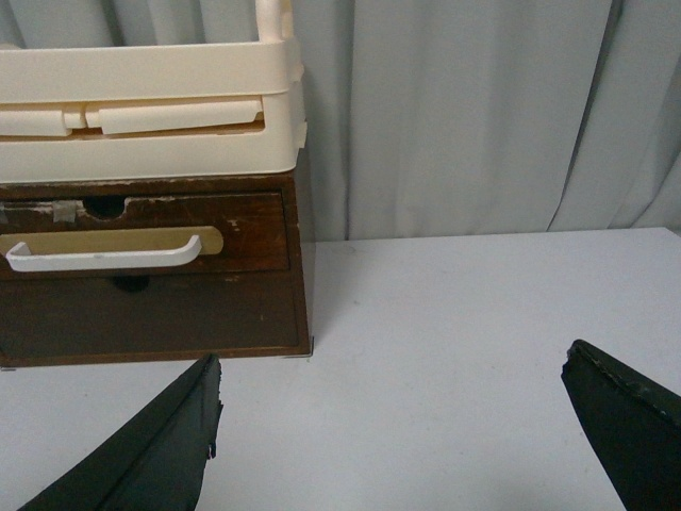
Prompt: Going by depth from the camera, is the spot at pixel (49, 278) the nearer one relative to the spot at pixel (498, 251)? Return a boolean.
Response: true

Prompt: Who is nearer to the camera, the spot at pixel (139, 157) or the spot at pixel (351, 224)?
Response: spot at pixel (139, 157)

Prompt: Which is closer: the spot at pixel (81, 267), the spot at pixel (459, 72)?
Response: spot at pixel (81, 267)

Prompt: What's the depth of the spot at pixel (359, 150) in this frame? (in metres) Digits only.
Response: 0.602

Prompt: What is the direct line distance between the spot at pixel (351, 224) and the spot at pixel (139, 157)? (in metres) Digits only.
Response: 0.376

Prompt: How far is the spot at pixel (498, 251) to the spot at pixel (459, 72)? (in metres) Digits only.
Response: 0.281

